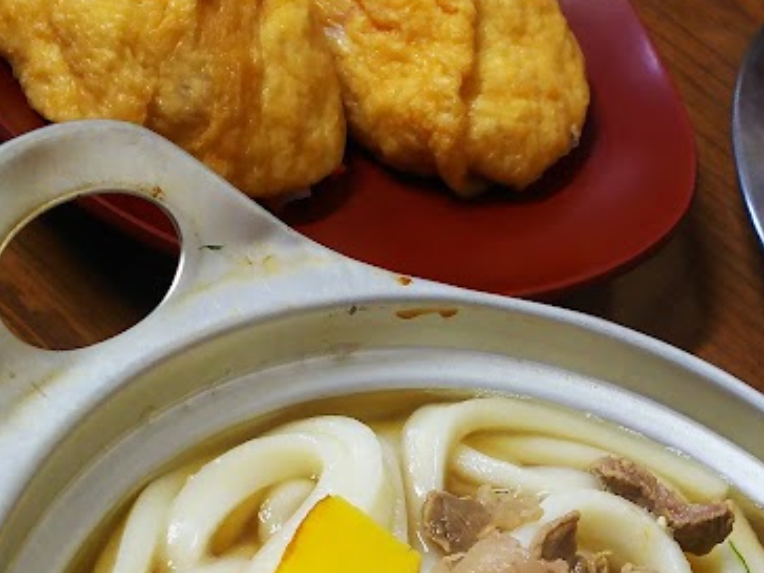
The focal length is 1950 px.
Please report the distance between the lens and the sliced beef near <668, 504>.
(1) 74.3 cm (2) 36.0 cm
2

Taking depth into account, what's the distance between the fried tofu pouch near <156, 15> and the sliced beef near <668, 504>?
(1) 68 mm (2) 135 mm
2

